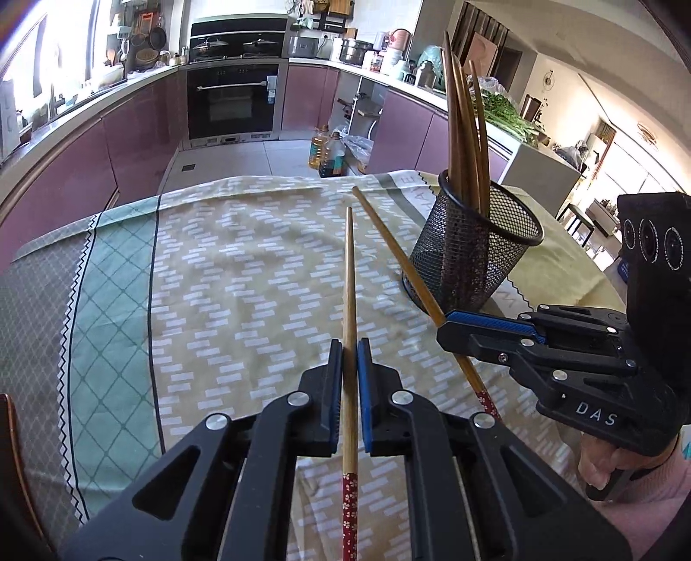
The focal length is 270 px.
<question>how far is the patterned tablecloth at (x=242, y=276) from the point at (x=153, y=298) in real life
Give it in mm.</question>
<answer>~77 mm.</answer>
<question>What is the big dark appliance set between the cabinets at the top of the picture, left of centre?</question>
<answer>It is a built-in oven with a stove on top.</answer>
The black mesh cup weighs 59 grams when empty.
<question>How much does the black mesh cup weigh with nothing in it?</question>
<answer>The black mesh cup weighs 59 grams when empty.</answer>
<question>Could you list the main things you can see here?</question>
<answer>I can see wooden chopsticks, a black mesh cup, a patterned tablecloth, two black grippers, a hand, and a kitchen with cabinets, an oven and some bottles.</answer>
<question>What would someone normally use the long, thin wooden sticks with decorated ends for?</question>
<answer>Picking up and eating food.</answer>
